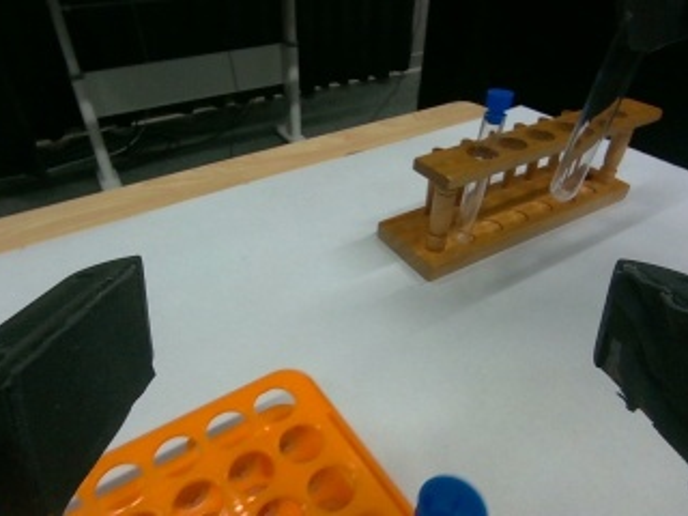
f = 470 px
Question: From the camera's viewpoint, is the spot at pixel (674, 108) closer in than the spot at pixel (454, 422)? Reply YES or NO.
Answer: NO.

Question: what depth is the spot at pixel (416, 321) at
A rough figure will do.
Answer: 12 inches.

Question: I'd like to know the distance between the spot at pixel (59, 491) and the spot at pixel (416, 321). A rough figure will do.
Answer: 11 inches.

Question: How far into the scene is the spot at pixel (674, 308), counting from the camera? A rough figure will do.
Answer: 3 inches.

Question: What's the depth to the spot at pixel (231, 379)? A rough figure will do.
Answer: 11 inches.

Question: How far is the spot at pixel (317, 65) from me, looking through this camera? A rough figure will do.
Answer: 93 inches.

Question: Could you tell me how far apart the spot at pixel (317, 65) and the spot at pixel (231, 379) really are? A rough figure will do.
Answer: 92 inches.

